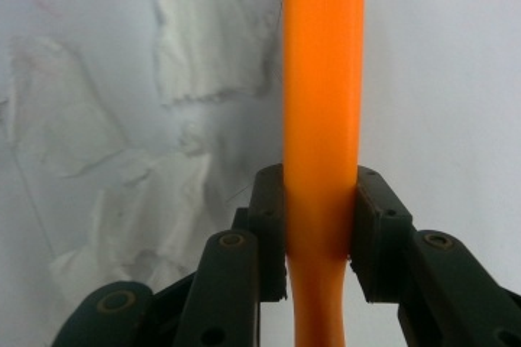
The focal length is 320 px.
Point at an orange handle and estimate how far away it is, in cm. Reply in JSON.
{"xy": [322, 93], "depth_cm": 8.3}
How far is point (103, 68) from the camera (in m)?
0.134
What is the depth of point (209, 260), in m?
0.064
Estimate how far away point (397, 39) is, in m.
0.168
